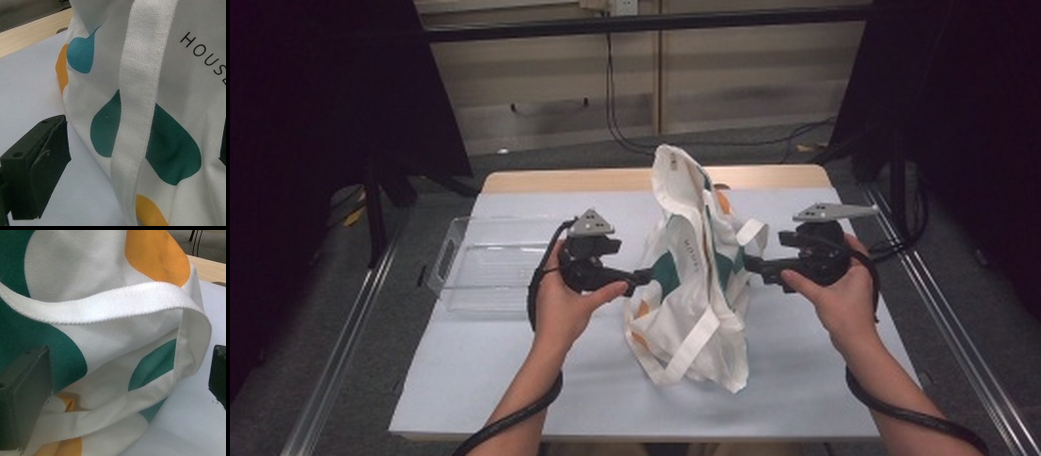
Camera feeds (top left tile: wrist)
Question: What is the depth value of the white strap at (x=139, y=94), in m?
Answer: approx. 0.105 m

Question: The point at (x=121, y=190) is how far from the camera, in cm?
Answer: approx. 11.5 cm

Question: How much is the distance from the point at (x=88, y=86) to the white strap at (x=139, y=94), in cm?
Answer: approx. 11.3 cm

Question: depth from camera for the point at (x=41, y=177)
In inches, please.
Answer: approx. 2.9 in

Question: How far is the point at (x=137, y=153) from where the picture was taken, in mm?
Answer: approx. 114 mm

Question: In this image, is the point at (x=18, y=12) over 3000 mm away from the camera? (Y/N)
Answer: N

